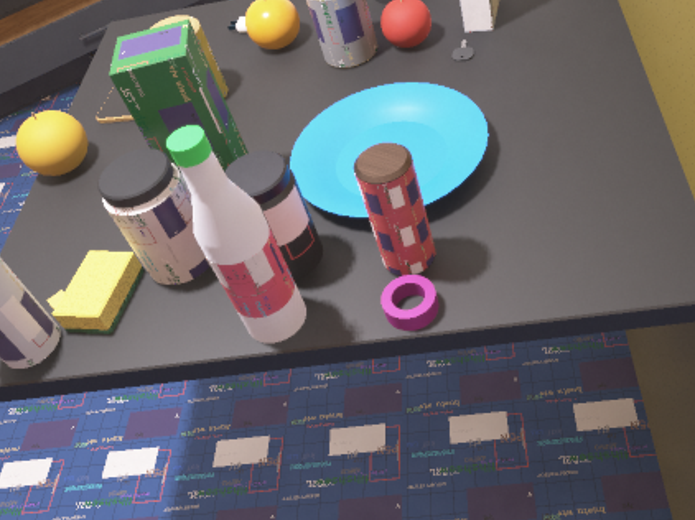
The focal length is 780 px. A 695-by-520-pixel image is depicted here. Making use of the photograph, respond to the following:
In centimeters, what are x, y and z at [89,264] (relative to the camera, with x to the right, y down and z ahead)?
(-27.1, 0.4, 84.4)

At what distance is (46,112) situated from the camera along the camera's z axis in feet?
3.238

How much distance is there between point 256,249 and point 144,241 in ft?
0.544

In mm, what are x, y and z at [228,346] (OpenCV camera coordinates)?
(-114, 83, 764)

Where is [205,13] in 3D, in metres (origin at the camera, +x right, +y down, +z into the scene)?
(-0.223, -0.386, 1.223)

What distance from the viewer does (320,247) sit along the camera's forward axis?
2.620 feet

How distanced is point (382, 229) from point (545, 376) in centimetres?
78.1

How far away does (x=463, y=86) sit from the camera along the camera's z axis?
0.944 meters

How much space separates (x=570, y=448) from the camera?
1289 mm

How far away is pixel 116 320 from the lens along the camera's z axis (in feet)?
2.682

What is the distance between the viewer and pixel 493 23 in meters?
1.007

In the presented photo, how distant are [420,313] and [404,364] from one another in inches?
31.07

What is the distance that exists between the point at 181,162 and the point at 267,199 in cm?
12.4

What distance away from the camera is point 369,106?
3.075ft

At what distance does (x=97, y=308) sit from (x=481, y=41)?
573 millimetres

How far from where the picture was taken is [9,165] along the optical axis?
7.412 feet

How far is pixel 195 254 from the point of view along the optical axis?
31.97 inches
